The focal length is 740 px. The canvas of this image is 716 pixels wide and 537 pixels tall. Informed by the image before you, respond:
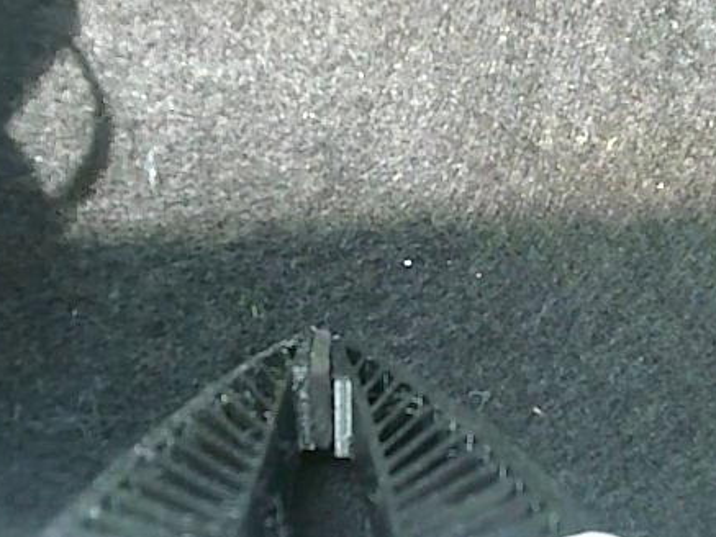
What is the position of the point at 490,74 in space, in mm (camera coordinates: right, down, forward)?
(24, -35, 131)

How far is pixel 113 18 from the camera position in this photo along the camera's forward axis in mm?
131

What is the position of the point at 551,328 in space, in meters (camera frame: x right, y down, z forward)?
(0.037, 0.011, 0.142)

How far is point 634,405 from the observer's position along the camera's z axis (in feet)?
0.474

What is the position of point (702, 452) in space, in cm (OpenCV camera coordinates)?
(6.6, 3.5, 14.6)

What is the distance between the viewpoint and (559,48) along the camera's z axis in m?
0.131

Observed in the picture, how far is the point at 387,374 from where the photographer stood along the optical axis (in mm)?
126

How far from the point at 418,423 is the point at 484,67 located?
6.3 cm

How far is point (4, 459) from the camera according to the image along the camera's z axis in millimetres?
132

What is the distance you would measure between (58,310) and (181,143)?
0.121 ft

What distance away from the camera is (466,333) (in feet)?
0.464

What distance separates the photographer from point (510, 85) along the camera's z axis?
131mm

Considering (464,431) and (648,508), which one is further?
(648,508)

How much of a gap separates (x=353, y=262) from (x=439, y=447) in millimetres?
42

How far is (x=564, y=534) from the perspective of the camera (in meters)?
0.093

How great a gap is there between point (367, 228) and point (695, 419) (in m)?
0.073

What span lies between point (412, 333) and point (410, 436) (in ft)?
0.103

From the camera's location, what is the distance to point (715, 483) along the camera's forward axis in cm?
14.6

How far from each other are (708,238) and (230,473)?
0.307ft
